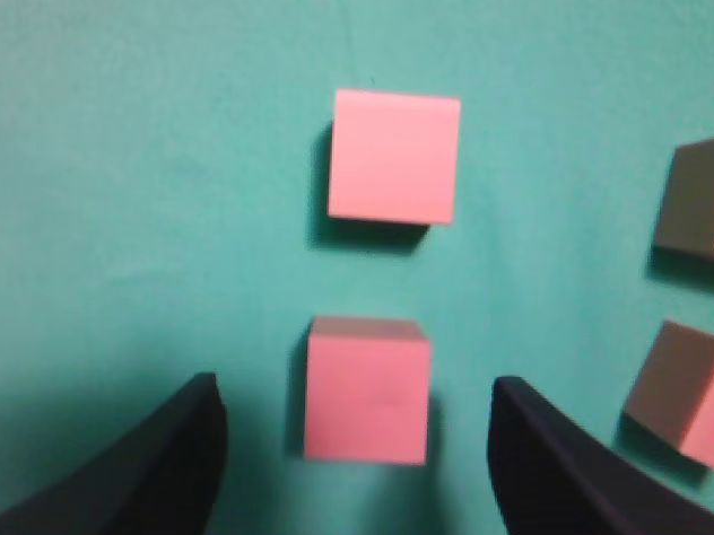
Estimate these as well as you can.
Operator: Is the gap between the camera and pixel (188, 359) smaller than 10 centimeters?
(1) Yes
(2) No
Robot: 2
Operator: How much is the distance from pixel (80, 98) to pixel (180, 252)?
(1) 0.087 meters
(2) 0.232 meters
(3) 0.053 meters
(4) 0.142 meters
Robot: 3
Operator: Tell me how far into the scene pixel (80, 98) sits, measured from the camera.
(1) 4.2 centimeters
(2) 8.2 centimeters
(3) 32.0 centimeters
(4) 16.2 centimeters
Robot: 4
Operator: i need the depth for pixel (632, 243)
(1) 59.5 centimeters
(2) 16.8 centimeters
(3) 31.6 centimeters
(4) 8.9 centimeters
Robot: 2
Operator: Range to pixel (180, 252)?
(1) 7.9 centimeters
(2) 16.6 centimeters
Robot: 2
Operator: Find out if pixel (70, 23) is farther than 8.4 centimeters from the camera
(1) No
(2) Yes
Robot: 2
